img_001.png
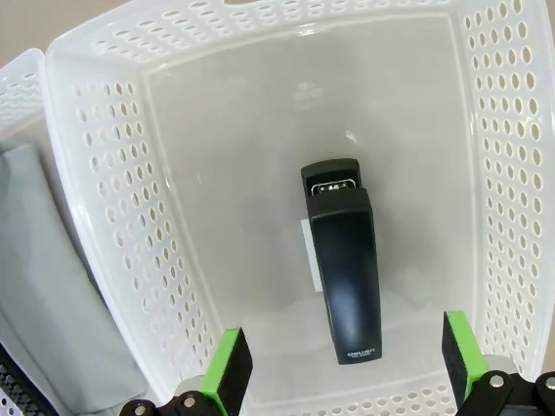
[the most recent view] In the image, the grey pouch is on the left.
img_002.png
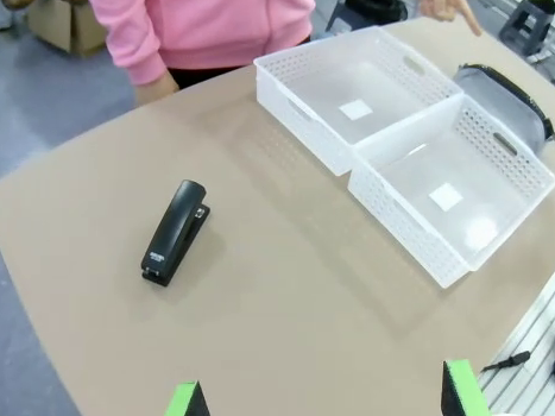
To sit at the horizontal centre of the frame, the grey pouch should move left.
